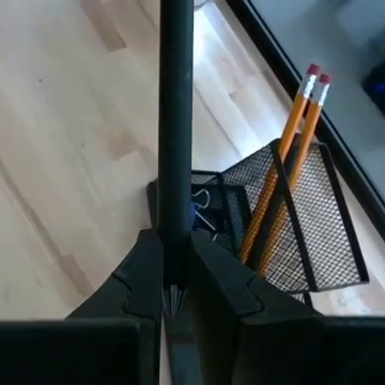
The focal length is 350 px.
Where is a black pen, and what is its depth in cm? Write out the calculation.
Location: (175, 240)
Endpoints: (158, 144), (192, 144)
Size in the image = 192 - 158 = 34 px
Physical size ≈ 1.0 cm
Depth = focal length · physical size / size in the image = 350 · 1.0 / 34 = 10.3 cm
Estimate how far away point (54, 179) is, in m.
0.270
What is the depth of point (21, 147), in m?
0.267
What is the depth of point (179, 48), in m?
0.103
